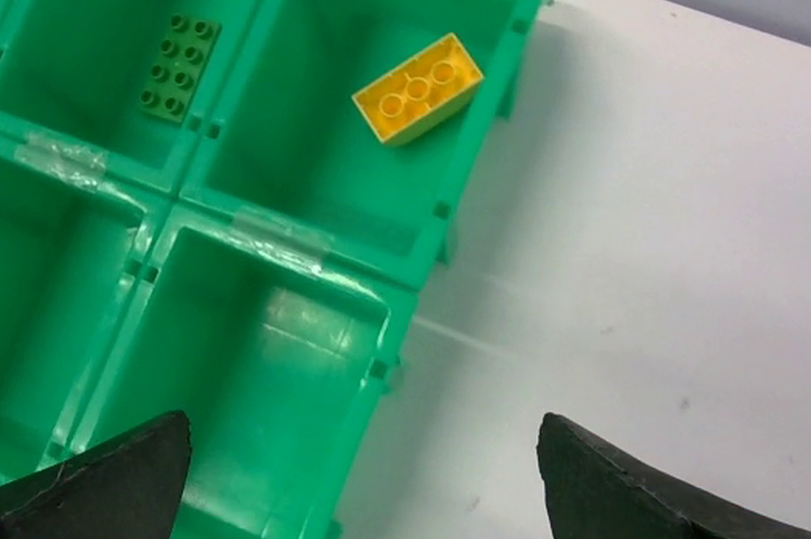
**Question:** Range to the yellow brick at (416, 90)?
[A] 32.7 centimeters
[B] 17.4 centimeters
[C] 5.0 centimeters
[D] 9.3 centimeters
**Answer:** [A]

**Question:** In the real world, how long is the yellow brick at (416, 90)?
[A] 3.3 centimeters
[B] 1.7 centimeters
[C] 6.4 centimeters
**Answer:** [C]

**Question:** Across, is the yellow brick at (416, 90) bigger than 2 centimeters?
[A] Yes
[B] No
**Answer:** [A]

